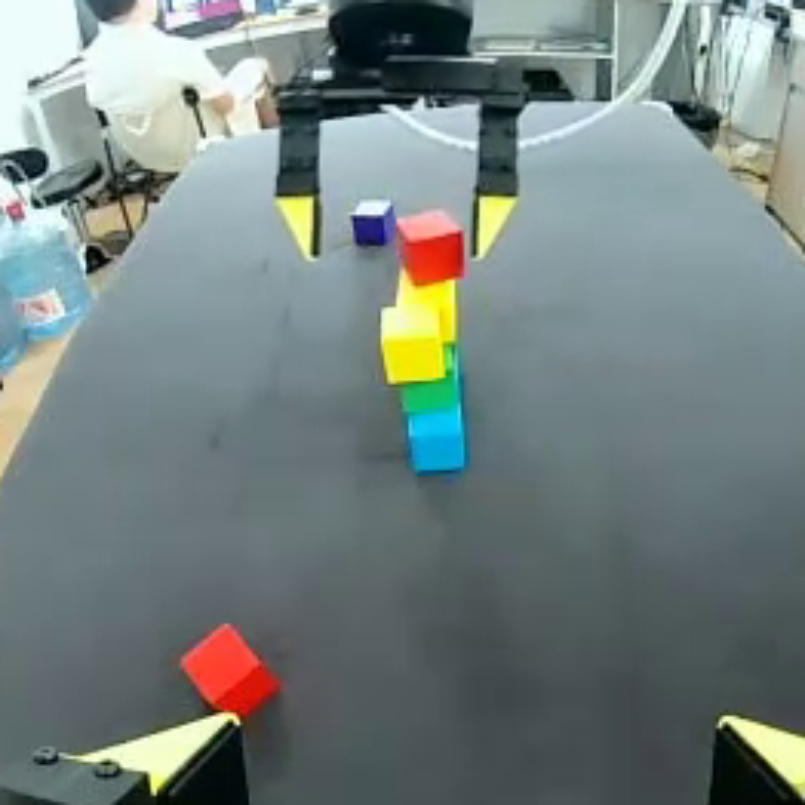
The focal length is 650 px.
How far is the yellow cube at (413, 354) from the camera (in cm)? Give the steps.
Real size ≈ 4.2 cm
Edge pixels: (413, 305), (413, 382)
Apparent size = 382 - 305 = 77 px
Distance = focal length · real size / apparent size = 650 · 4.2 / 77 = 35.5 cm
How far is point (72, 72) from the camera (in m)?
1.917
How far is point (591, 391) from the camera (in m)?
0.419
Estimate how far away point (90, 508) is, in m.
0.373
